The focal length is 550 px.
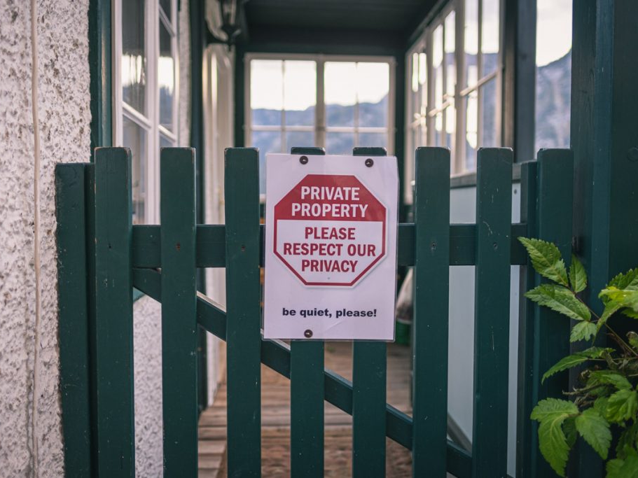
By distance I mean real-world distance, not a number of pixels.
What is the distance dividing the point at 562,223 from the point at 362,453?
2.18ft

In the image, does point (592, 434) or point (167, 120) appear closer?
point (592, 434)

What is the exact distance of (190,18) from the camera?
2.83 m

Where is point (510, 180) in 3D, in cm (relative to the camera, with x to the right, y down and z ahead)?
(41, -12, 118)

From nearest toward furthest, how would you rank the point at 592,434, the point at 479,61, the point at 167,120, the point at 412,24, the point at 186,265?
the point at 592,434 → the point at 186,265 → the point at 167,120 → the point at 479,61 → the point at 412,24

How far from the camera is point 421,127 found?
14.6 feet

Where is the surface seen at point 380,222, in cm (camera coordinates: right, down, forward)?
(13, -4, 119)

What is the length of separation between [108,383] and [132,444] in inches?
5.8

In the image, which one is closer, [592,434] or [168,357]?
[592,434]

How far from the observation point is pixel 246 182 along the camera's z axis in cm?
115

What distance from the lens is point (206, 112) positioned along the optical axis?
3108 millimetres

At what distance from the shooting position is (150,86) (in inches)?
79.8

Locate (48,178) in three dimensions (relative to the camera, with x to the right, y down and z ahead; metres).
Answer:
(-0.53, -0.12, 1.09)

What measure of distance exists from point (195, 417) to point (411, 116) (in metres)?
4.14

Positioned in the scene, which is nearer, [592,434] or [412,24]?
[592,434]

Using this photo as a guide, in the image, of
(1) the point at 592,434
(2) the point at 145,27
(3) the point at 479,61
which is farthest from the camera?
(3) the point at 479,61

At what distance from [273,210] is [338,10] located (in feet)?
12.3

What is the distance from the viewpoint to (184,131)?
8.98ft

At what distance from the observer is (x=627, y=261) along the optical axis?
3.84ft

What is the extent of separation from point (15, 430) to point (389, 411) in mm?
734

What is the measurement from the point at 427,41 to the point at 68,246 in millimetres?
3680

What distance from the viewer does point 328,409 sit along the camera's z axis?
3184 millimetres

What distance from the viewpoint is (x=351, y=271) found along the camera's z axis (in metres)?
1.19
